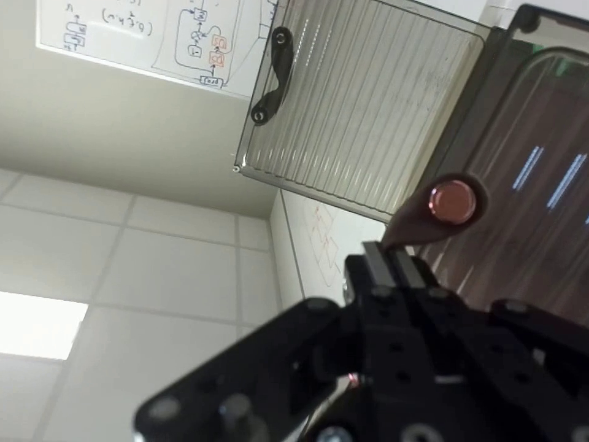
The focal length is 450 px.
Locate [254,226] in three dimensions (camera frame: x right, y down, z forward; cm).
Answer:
(-24.1, 3.5, 269.6)

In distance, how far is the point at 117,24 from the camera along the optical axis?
2.142 meters

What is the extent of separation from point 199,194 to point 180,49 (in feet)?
2.673

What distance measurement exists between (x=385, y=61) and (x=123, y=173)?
2370 mm

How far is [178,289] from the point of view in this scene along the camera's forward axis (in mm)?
2071

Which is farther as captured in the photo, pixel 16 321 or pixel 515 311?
pixel 16 321

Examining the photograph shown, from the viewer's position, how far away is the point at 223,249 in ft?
7.958

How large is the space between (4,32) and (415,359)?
8.546ft

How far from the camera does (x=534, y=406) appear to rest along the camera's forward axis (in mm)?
78

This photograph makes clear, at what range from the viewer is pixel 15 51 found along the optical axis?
2.154m

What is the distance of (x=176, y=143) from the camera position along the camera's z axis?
2476mm

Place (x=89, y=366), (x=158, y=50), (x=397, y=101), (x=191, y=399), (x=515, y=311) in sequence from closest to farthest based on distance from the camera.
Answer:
(x=191, y=399) < (x=515, y=311) < (x=397, y=101) < (x=89, y=366) < (x=158, y=50)

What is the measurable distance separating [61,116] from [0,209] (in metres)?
0.549

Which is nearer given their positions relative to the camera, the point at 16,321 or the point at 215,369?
the point at 215,369

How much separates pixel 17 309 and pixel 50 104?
1.101m

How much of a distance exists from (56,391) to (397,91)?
1.571 meters

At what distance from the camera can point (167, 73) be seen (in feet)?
7.481

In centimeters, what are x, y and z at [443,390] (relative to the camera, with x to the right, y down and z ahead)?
(3.0, 3.4, 9.1)

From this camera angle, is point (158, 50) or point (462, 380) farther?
point (158, 50)

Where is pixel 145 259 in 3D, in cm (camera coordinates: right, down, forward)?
(-72.2, 18.8, 217.9)

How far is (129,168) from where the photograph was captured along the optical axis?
8.275ft

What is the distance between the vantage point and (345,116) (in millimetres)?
435

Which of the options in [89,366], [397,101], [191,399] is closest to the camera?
[191,399]
